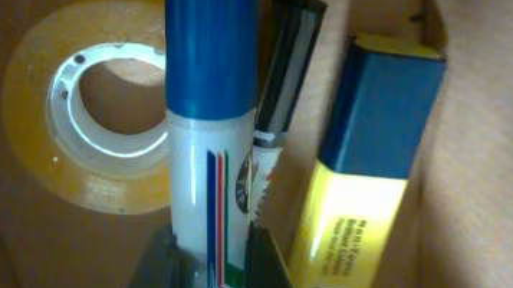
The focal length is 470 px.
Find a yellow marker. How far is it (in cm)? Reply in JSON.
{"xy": [393, 68], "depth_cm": 11.1}
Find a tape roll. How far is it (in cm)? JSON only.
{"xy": [98, 166], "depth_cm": 11.9}
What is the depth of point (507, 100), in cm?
10.0
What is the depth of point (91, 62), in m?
0.11
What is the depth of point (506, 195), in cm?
10.5
